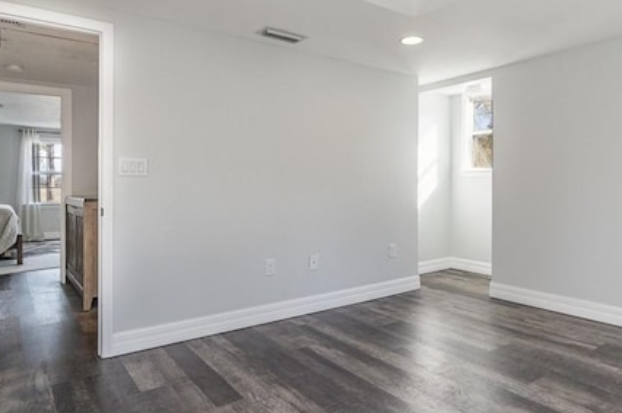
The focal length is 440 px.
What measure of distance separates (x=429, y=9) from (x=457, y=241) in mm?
3428

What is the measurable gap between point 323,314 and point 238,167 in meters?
1.40

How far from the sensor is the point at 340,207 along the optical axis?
398cm

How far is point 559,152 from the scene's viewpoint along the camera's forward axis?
3546 millimetres

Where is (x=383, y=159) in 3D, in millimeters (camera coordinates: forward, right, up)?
(4260, 714, 456)

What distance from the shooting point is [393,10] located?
274 cm

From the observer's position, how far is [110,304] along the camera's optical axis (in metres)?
2.98

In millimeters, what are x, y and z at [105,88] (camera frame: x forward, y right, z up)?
(2930, -1274, 748)

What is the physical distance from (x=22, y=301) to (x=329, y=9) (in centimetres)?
387

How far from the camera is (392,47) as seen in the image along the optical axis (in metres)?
3.51

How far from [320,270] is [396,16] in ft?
6.98

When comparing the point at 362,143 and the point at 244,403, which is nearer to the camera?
the point at 244,403

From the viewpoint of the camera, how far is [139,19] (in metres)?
3.00

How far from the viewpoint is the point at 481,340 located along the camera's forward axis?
9.78ft

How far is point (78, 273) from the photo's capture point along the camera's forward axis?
463 cm

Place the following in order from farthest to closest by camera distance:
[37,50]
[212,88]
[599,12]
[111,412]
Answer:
1. [37,50]
2. [212,88]
3. [599,12]
4. [111,412]

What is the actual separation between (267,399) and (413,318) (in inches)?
63.8

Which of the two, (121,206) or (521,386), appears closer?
(521,386)

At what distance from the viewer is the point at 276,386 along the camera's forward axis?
2.43m

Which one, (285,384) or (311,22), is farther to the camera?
(311,22)

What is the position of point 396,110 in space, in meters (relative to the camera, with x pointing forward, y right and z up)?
(4.33, 0.86, 0.96)

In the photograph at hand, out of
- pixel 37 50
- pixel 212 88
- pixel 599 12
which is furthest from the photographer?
pixel 37 50

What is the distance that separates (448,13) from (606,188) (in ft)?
6.08
